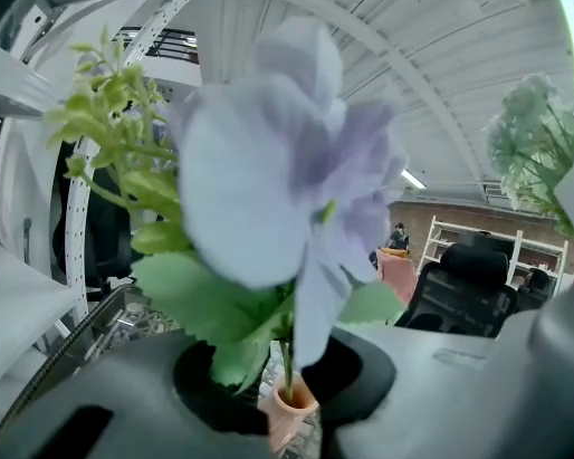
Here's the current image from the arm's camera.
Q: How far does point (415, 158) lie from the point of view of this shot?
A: Point (415, 158) lies at roughly 2.75 m from the camera.
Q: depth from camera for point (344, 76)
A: Measured from the camera, point (344, 76) is 1.65 m away.
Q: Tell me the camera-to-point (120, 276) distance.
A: Point (120, 276) lies at roughly 0.55 m from the camera.
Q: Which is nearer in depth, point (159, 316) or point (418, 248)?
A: Of the two, point (159, 316) and point (418, 248), the one nearest the camera is point (159, 316).
